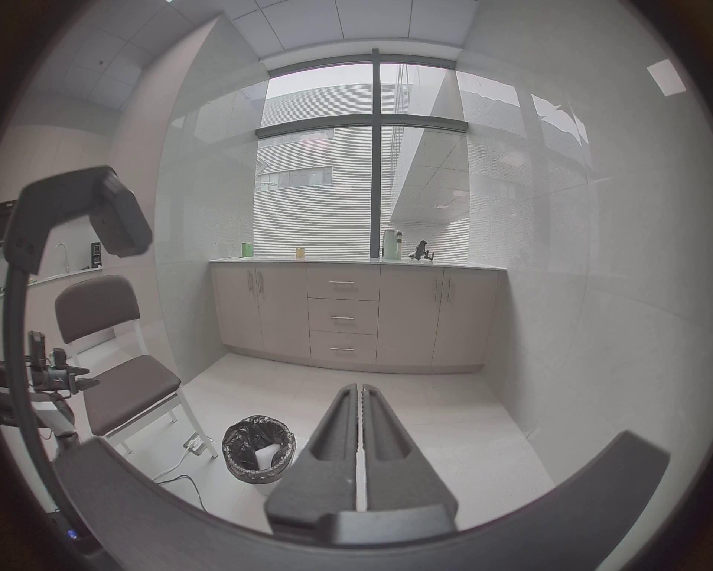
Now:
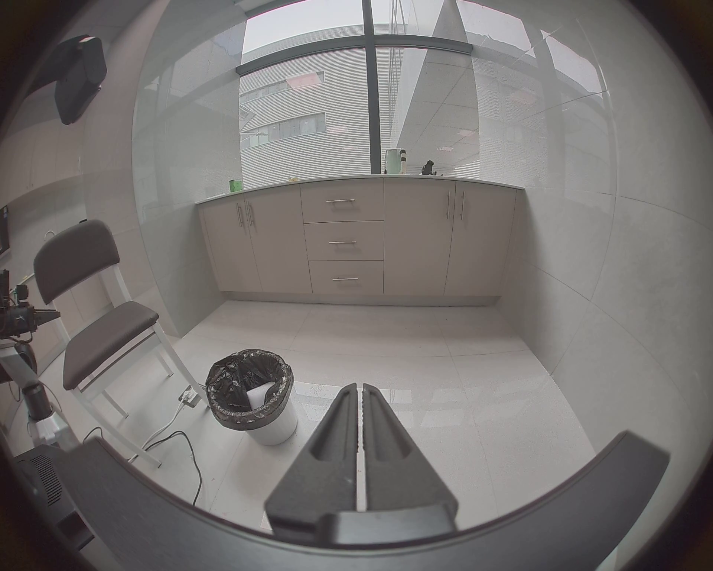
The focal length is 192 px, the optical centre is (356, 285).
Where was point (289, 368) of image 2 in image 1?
[293, 436]
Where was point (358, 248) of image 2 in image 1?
[355, 323]
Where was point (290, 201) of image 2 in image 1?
[297, 277]
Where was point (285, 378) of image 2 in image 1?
[290, 445]
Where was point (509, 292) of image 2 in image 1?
[492, 361]
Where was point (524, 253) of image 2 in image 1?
[505, 328]
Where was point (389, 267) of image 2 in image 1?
[382, 341]
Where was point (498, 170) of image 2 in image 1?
[484, 248]
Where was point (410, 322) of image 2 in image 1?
[399, 390]
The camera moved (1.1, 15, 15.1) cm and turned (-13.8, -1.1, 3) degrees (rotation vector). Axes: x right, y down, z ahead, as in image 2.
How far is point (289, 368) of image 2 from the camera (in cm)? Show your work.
Same point in image 1: (293, 436)
Lens distortion: too large to triangulate
Estimated depth ≈ 51.8 cm
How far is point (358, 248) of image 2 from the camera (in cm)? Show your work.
Same point in image 1: (355, 323)
Lens distortion: small
Without the rotation = (355, 323) rotated by (13.8, 1.1, -3) degrees = (359, 276)
Disparity in y = 276 - 248 = 28 px
Pixels from centre = 276 - 285 = -9 px
Depth = (focal length × move down - pixels from centre × move ahead) / disparity = (192 × 15 - (-9) × 15.1) / 28 = (2880 - (-135.9)) / 28 = 3015.9 / 28 = 107.7 cm
